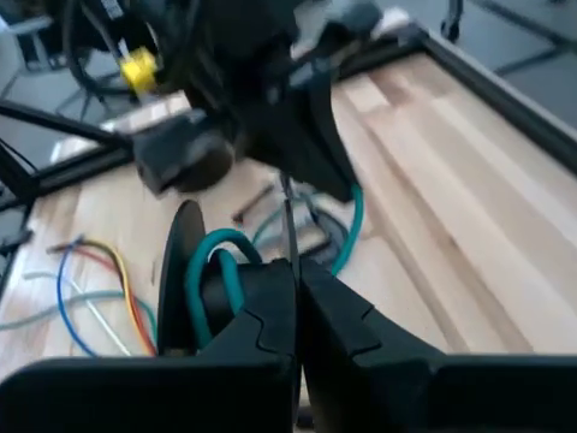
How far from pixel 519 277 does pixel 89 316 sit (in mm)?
469

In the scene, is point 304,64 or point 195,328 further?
point 304,64

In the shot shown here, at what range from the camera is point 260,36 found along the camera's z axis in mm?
203

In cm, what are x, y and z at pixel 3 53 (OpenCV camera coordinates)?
(-334.7, -191.0, 420.6)

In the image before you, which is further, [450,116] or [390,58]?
[390,58]

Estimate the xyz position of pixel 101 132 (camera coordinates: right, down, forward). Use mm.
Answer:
(-315, -140, 623)

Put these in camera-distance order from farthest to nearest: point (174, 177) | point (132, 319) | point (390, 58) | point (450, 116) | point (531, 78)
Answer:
point (531, 78)
point (390, 58)
point (450, 116)
point (132, 319)
point (174, 177)

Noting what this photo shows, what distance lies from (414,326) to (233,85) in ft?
0.88

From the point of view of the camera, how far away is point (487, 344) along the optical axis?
0.34 m

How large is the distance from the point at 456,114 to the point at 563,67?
1.64m

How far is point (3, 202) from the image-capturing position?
66.7cm

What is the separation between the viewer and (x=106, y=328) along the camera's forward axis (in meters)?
0.44

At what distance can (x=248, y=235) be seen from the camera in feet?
1.59

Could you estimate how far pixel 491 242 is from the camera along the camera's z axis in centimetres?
39.9

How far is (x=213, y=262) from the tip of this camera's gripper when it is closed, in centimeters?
2.3

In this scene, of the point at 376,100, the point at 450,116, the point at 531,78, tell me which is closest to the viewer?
the point at 450,116

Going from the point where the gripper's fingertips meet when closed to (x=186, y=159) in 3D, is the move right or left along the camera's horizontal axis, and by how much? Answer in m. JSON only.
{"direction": "left", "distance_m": 0.057}

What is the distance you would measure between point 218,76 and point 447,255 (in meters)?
0.29

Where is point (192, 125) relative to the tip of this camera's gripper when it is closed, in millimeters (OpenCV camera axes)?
(-53, -67, 98)

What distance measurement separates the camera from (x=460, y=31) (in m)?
2.18

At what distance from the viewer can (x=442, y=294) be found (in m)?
0.38

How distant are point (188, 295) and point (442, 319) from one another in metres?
0.32

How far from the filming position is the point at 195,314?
3.84 inches

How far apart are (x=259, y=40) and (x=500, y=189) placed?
0.34m

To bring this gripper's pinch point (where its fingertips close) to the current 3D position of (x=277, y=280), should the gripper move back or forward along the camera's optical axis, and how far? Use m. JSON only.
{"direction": "back", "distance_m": 0.023}

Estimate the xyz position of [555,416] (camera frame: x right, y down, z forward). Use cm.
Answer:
(2.4, 1.8, 3.8)

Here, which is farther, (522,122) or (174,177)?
(522,122)
